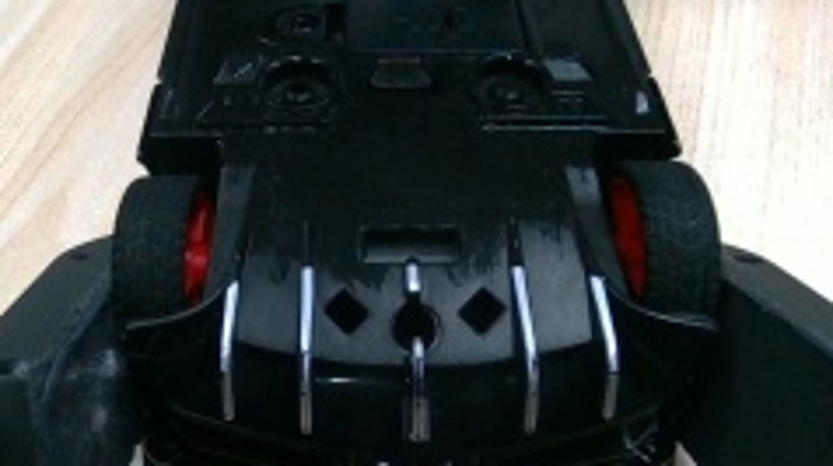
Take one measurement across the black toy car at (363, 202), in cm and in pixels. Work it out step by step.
True span ≈ 6.0 cm
Edge pixels: (142, 178), (719, 243)
Apparent span = sqrt((719 - 142)^2 + (243 - 178)^2) = 581 px
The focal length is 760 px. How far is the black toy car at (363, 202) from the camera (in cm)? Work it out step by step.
Depth = focal length * true span / apparent span = 760 * 6.0 / 581 = 7.8 cm
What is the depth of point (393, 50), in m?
0.093
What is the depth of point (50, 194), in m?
0.148
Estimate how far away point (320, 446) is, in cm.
7.2
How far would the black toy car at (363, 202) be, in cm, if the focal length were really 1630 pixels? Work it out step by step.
Depth = focal length * true span / apparent span = 1630 * 6.0 / 581 = 16.8 cm
